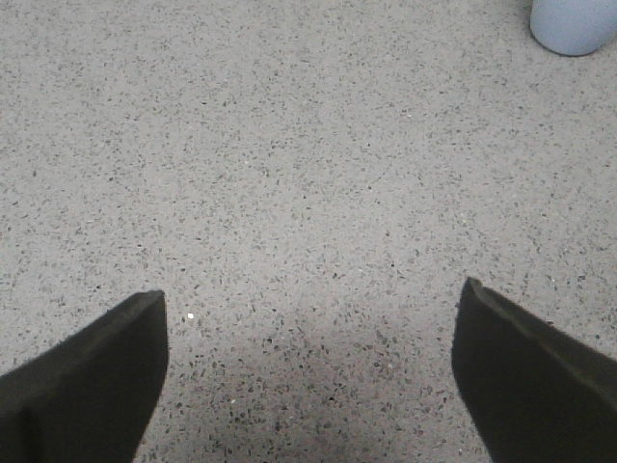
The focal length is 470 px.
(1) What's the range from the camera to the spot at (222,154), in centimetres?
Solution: About 30.5 centimetres
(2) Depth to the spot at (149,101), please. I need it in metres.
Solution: About 0.325 metres
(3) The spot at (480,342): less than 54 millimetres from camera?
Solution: No
